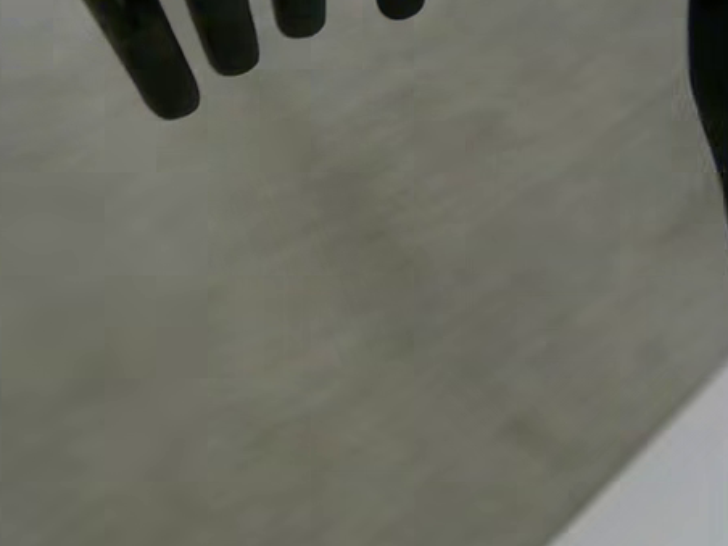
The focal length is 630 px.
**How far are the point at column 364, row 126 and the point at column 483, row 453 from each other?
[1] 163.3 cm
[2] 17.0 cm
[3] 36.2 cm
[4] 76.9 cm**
3

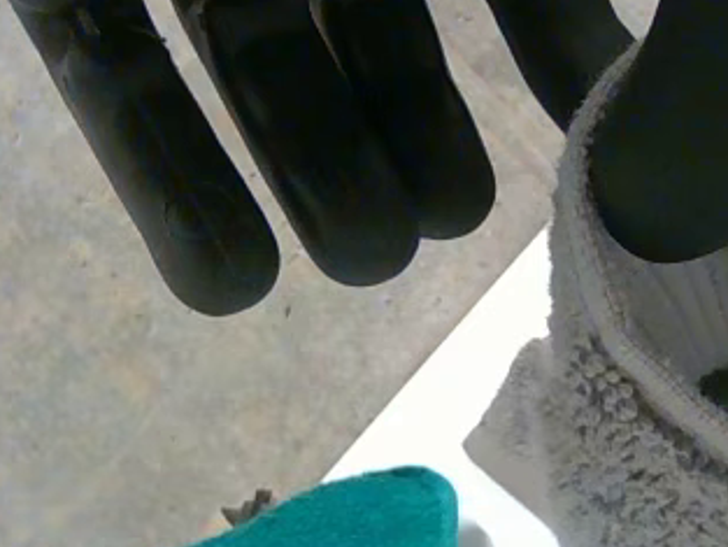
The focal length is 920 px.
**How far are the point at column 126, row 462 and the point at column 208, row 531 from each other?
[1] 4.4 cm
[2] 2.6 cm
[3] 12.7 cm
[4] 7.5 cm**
4

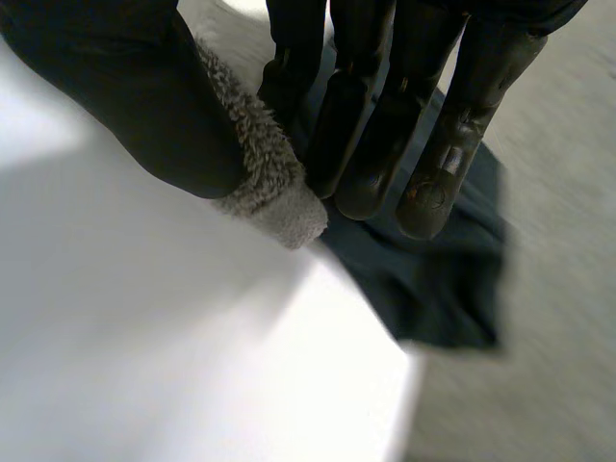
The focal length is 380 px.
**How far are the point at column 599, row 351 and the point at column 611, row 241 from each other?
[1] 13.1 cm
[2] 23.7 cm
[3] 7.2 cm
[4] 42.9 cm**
2

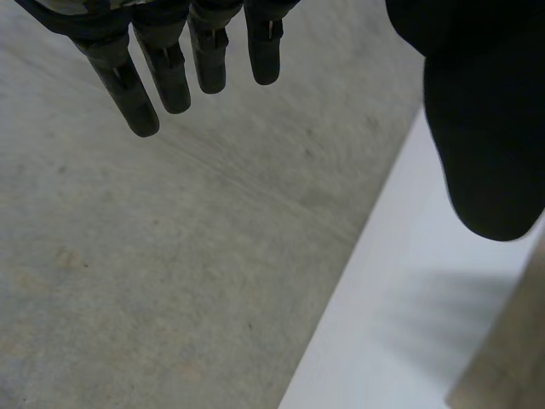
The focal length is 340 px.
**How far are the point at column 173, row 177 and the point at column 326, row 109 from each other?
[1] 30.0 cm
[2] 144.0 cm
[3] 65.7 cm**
1

